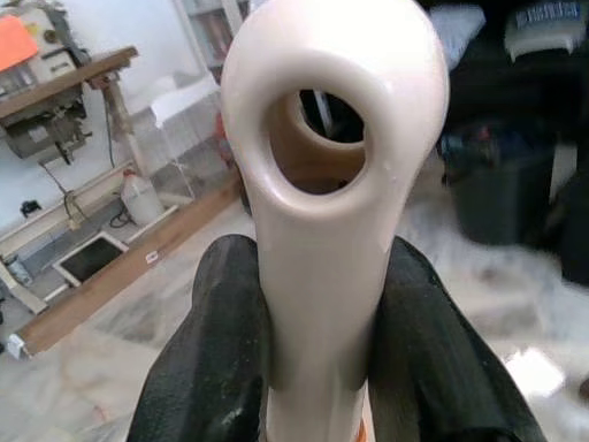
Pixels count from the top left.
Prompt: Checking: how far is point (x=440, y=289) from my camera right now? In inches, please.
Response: about 3.1 in

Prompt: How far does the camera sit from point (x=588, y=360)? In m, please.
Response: about 0.938 m

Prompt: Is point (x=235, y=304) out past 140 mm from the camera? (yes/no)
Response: no

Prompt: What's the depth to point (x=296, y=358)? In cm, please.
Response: about 7.9 cm

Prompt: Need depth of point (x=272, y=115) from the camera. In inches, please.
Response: about 2.5 in

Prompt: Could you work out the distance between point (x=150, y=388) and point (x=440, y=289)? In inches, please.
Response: about 1.9 in

